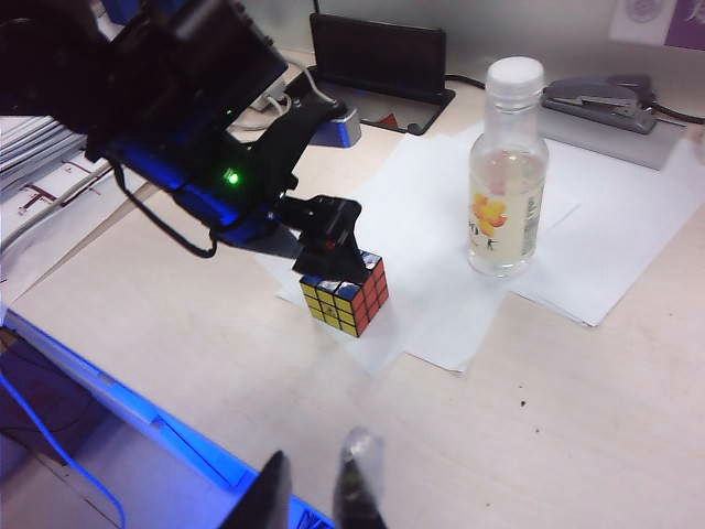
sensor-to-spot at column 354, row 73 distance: 0.784 m.
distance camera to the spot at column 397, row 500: 0.375 m.
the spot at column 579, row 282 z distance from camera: 0.477 m.
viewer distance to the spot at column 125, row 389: 0.491 m.
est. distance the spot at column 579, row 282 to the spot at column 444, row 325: 0.136 m.
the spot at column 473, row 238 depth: 0.477 m.
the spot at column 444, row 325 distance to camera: 0.468 m.
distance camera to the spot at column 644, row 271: 0.476 m.
